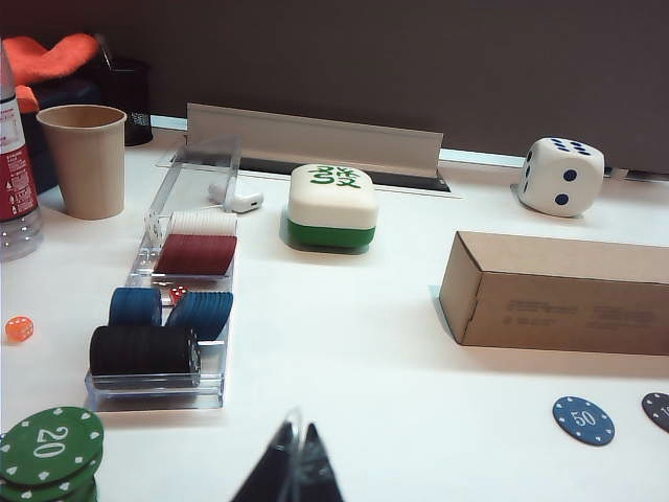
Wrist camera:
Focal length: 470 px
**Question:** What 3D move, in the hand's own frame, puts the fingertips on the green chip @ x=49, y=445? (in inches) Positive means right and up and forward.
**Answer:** [-4.3, -3.2, 2.5]

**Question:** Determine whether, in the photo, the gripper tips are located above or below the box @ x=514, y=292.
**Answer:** below

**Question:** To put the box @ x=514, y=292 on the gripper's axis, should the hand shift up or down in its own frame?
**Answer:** down

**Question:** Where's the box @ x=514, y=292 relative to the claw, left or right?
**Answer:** right

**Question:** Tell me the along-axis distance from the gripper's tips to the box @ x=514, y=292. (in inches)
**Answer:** 8.8

